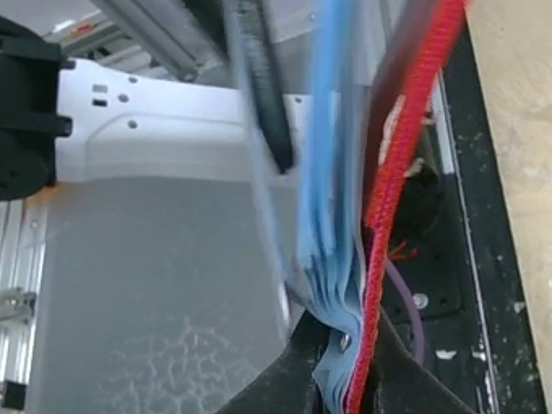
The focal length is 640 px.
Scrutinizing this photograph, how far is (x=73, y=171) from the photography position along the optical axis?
1.335 feet

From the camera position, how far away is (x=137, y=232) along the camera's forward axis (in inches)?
29.01

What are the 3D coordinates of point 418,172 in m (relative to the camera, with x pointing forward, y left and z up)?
(0.495, -0.112, 0.027)

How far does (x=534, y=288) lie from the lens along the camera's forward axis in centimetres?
49.4

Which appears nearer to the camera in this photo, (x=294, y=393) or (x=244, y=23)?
(x=294, y=393)

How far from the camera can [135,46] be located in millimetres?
871

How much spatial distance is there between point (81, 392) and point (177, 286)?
0.151 m

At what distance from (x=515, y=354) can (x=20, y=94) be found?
15.42 inches

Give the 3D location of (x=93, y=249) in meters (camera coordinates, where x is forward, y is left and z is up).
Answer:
(0.763, 0.209, -0.050)

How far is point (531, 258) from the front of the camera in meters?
0.505

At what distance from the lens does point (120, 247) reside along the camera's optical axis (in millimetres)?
740

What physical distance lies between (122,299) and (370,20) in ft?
1.319

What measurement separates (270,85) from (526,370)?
42.0 cm

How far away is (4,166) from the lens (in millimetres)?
381

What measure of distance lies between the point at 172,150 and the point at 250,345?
0.252m

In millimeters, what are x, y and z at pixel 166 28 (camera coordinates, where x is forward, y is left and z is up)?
(752, 122, 201)

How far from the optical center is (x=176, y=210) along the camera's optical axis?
720mm

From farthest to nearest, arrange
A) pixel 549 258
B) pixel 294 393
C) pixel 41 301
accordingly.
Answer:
pixel 41 301
pixel 549 258
pixel 294 393

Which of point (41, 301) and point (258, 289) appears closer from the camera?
point (258, 289)

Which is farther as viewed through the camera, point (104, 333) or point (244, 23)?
point (104, 333)

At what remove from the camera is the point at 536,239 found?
20.05 inches

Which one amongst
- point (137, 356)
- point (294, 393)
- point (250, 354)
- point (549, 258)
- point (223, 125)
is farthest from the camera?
point (137, 356)

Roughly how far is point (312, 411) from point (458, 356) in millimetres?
452
